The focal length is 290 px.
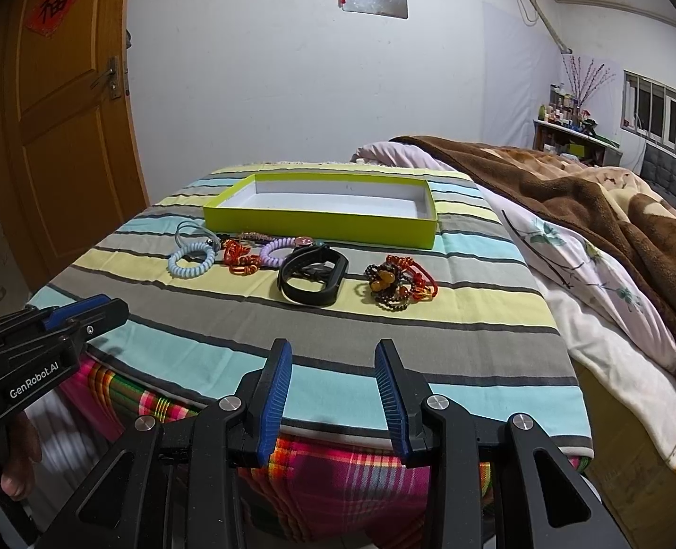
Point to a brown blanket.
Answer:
(593, 203)

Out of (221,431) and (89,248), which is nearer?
(221,431)

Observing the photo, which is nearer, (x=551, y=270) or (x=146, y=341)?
(x=146, y=341)

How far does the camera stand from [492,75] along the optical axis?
4.800ft

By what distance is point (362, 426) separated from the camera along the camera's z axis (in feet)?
0.466

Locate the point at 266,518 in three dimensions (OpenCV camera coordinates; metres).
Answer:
(-0.045, 0.158, 0.134)

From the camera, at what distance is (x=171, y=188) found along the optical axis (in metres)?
1.313

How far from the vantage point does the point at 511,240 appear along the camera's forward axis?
0.320 m

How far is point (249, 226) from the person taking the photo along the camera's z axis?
33.3cm

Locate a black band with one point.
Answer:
(312, 281)

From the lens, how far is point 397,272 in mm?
237

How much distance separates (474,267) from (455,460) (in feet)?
0.806

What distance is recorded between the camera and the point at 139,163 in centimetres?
90.3

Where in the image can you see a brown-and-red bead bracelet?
(399, 283)

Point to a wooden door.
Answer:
(59,137)

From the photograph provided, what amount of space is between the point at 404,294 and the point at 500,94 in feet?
7.172

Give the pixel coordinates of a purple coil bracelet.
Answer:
(276, 253)

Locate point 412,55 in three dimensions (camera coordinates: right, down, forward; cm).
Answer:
(43.6, -125.0, 127.8)

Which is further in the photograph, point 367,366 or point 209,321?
point 209,321

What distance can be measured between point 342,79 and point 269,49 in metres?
0.416

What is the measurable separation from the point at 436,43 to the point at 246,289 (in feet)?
6.069

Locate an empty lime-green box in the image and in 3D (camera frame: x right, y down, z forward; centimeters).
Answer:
[323, 220], at (-1.5, -5.8, 30.9)

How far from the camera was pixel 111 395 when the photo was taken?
0.149 metres
